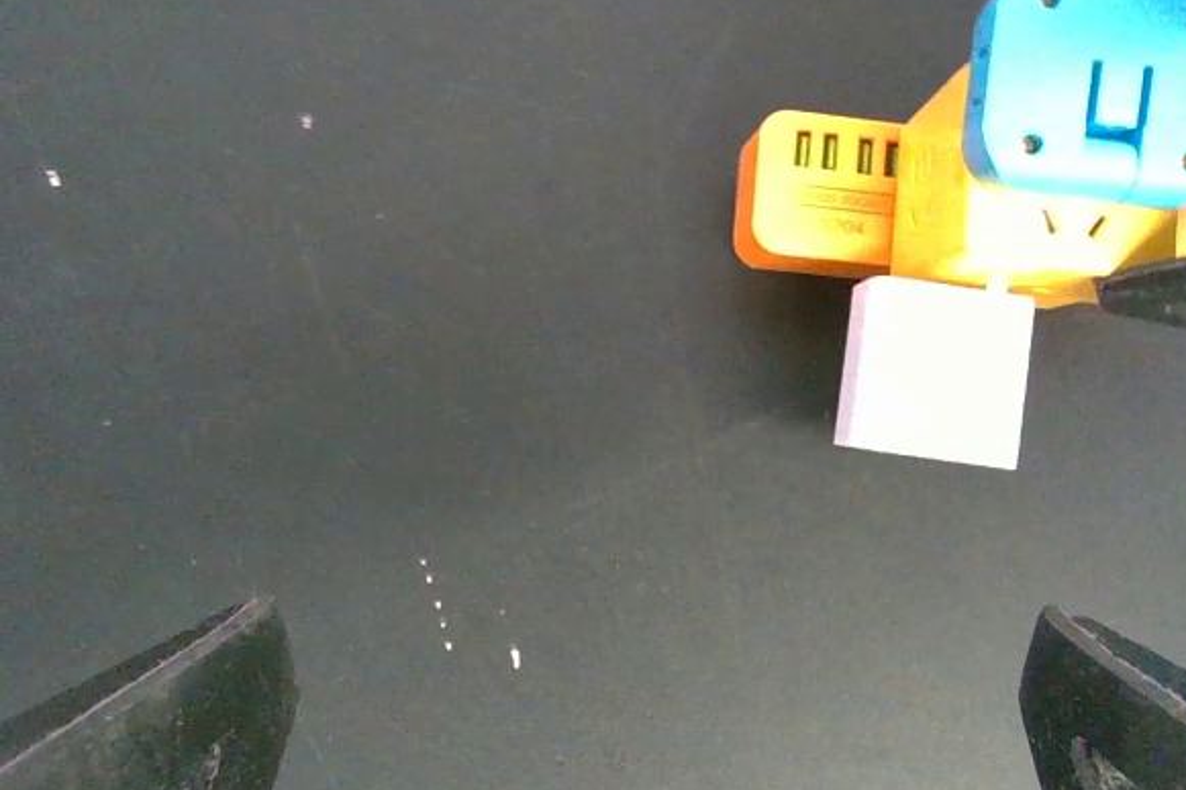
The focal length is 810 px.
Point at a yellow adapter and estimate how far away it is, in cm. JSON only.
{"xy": [813, 199], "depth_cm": 25.8}
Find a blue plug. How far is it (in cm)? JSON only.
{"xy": [1113, 66], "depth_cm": 19.3}
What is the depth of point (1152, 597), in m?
0.27
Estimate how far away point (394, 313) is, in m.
0.28
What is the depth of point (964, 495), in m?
0.28
